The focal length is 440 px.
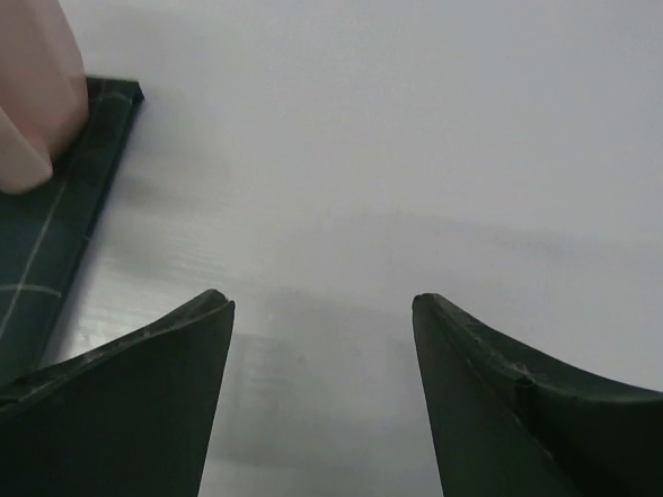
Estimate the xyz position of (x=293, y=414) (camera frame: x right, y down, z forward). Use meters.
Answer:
(-0.016, 0.068, 0.182)

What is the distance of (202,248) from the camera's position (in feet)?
0.654

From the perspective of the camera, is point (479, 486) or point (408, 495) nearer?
point (479, 486)

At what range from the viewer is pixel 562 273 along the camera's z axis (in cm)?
22.5

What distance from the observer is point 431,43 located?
0.877 feet

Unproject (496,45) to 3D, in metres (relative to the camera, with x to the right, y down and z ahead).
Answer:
(0.104, -0.127, 0.276)

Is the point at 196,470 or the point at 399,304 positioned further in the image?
the point at 399,304

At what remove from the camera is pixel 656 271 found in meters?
0.235

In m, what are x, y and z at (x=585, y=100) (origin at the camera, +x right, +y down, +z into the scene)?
(0.156, -0.091, 0.270)

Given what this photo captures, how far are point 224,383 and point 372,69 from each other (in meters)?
0.185

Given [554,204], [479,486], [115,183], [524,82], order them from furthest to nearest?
[524,82] → [554,204] → [115,183] → [479,486]

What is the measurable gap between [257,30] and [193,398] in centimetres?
21.3

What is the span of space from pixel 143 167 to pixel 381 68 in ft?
0.465

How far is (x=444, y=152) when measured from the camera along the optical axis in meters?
0.239

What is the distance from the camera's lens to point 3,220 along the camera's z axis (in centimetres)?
18.5

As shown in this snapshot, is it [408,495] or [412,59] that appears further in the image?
[412,59]

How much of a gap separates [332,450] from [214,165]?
0.459 ft

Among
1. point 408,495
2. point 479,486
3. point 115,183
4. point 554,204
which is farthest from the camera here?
point 554,204

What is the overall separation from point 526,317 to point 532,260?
30 mm

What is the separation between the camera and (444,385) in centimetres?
11.4

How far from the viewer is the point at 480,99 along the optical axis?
0.842 ft

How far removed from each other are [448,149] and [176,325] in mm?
183

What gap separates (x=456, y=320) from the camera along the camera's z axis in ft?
0.367
